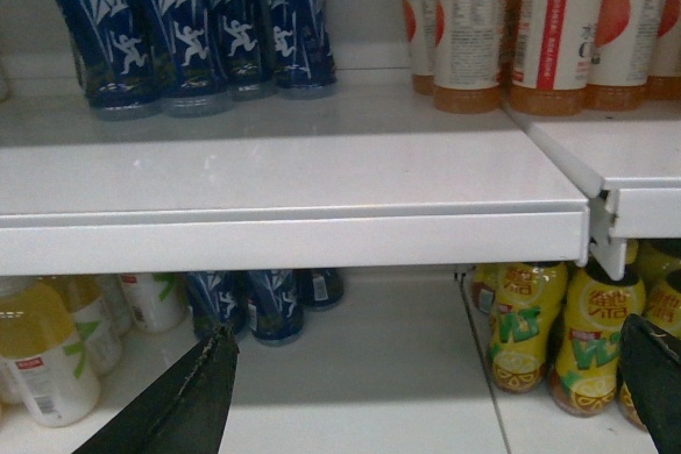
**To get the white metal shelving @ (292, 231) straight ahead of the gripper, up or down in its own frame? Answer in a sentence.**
Go down.

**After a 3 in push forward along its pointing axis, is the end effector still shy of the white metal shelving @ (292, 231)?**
Yep

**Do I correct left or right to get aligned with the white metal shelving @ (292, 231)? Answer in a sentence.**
It's left for the white metal shelving @ (292, 231).

